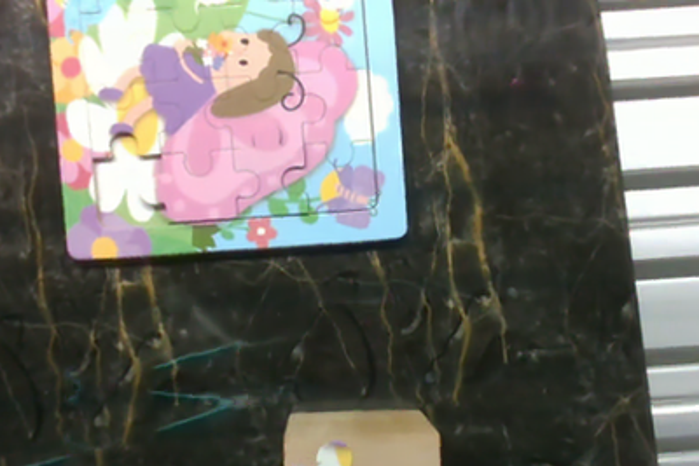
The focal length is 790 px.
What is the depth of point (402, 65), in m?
0.35
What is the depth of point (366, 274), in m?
0.35
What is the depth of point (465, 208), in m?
0.35
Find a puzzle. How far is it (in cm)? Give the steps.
Location: (229, 130)
Endpoints: (57, 131), (397, 109)
Span in the image = sqrt((397 - 57)^2 + (131 - 109)^2) = 341 px
Physical span ≈ 14.9 cm
Distance from the camera = focal length * physical span / span in the image = 790 * 14.9 / 341 = 34.5 cm
